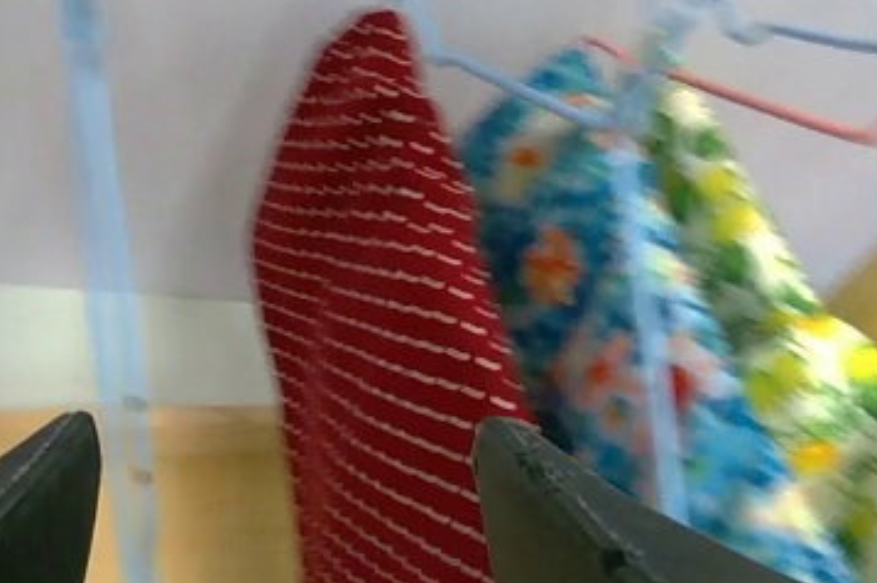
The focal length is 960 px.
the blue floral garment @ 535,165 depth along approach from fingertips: 27.4 centimeters
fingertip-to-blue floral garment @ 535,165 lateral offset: 11.1 centimeters right
